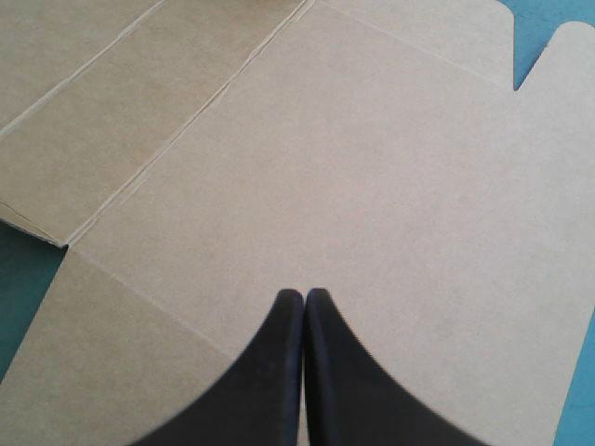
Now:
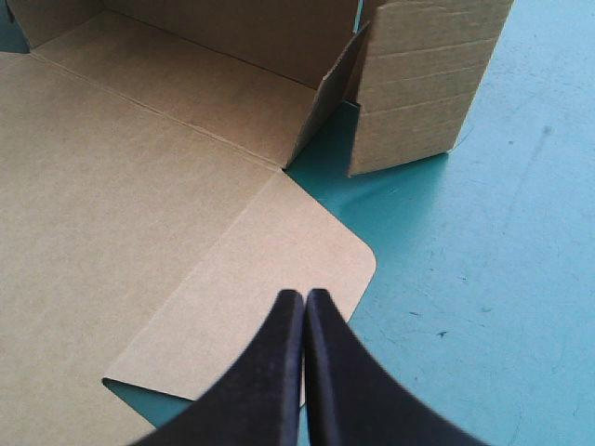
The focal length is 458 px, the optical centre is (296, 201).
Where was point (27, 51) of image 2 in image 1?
out of view
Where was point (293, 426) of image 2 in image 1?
on the gripper
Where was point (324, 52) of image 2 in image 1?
out of view
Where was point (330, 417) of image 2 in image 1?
on the gripper
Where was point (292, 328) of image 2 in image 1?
on the gripper
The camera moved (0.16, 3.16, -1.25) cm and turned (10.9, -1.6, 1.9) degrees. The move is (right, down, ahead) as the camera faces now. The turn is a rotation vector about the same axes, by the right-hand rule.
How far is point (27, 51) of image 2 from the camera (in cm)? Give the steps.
Match in image 1: out of view, so can't triangulate
Depth: about 42.7 cm
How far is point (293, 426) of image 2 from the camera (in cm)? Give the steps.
Match in image 1: it moves with the camera, so can't triangulate
Depth: about 6.5 cm
